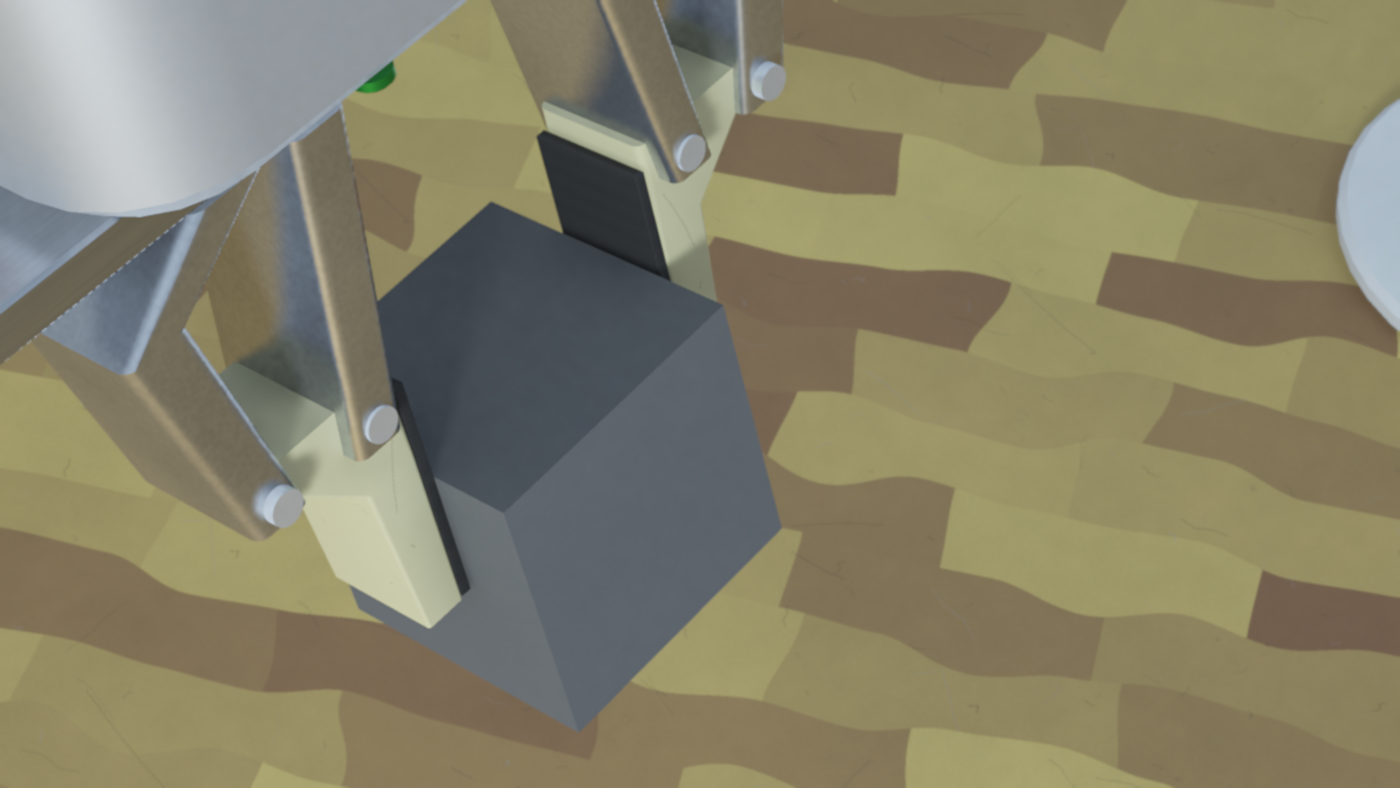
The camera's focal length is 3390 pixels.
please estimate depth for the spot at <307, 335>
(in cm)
36.9 cm.
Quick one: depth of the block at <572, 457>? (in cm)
39.1 cm.
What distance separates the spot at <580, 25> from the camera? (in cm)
38.7 cm.
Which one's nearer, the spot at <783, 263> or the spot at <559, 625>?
The spot at <559, 625>.
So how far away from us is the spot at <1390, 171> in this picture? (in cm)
89.9 cm.
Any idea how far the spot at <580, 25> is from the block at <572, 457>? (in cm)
5.0 cm.
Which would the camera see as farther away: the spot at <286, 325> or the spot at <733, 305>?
The spot at <733, 305>.
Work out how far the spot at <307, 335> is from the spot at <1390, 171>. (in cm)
57.8 cm.
